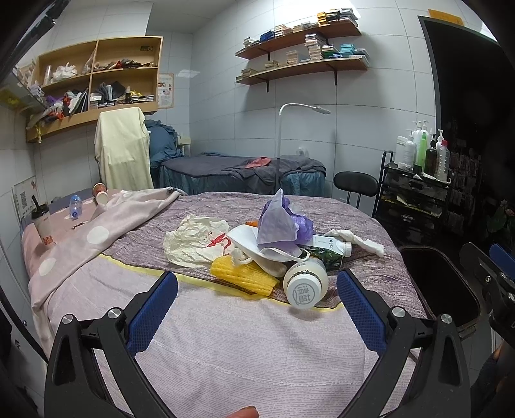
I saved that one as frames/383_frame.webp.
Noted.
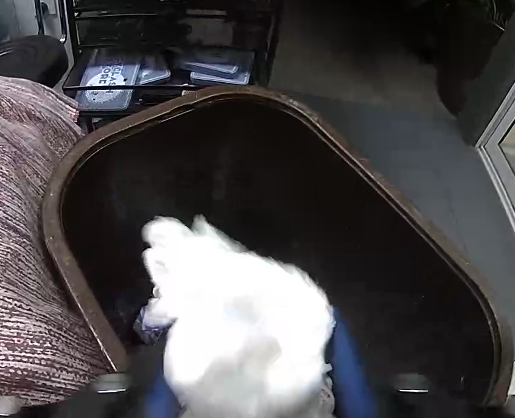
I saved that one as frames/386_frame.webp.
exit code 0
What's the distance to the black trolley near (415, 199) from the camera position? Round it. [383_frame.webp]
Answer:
65 centimetres.
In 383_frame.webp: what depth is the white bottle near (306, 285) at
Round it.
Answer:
20 centimetres.
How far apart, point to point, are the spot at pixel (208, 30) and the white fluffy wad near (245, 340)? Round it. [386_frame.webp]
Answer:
56 centimetres.
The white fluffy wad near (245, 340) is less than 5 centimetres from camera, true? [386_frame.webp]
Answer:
Nope.
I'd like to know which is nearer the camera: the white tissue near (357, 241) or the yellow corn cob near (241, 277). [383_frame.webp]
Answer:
The yellow corn cob.
